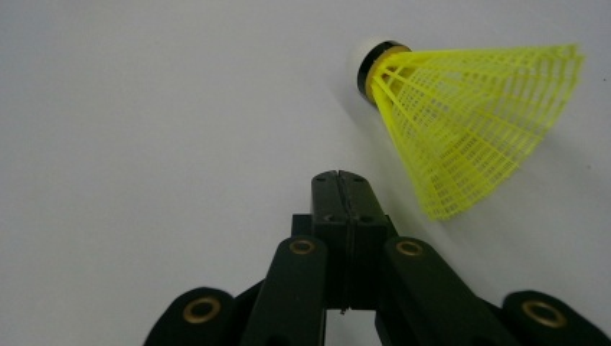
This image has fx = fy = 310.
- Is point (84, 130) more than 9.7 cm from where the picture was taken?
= yes
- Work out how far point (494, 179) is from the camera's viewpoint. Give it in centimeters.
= 12.3
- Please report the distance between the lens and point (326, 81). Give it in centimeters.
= 15.6
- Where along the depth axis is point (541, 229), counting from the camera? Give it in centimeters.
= 11.3
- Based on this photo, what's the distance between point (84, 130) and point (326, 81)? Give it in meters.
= 0.133
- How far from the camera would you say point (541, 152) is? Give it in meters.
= 0.125
